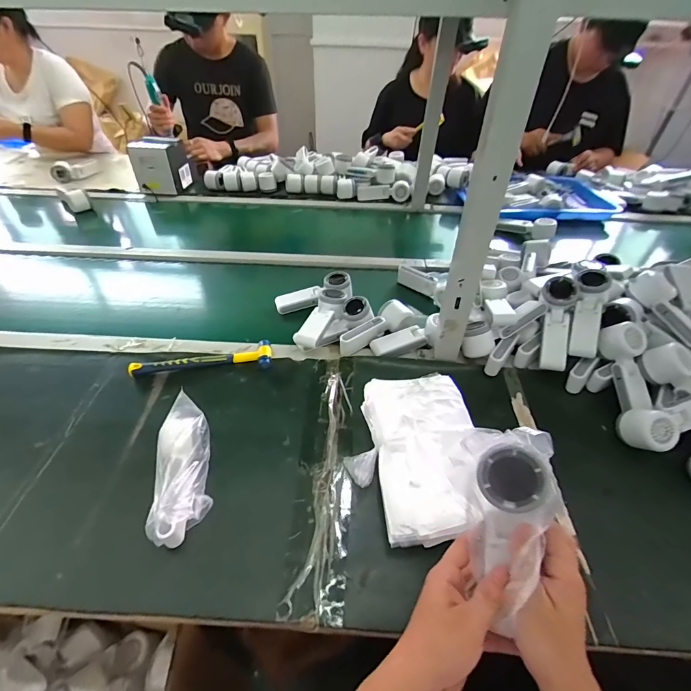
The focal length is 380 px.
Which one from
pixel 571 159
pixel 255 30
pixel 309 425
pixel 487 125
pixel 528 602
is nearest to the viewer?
pixel 528 602

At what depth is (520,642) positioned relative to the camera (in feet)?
0.982

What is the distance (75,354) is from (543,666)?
80.9cm

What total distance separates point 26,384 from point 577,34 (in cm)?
191.4

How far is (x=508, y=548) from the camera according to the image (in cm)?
33.4

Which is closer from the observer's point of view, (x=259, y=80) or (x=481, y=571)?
(x=481, y=571)

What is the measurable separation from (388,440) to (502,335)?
318 mm

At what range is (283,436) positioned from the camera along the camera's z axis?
0.593 metres

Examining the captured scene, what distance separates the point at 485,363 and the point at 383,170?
830mm

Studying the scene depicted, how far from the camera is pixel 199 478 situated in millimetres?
514

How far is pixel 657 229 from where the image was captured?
1.259m

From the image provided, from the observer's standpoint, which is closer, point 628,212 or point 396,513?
point 396,513

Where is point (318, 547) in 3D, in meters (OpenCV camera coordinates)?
(-0.034, 0.251, 0.472)

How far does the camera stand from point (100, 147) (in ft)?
5.218

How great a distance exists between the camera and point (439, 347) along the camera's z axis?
0.684m

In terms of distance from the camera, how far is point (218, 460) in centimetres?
55.8

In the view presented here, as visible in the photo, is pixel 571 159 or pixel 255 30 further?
pixel 255 30

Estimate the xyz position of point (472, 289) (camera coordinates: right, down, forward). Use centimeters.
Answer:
(19.6, -8.7, 58.9)

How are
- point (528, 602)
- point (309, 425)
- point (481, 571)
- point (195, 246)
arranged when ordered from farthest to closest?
point (195, 246), point (309, 425), point (481, 571), point (528, 602)

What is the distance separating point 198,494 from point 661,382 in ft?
2.394

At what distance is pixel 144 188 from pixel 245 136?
1.851 feet

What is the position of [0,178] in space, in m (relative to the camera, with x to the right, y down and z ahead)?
(-1.239, -0.599, 1.365)

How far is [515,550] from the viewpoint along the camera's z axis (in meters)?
0.325
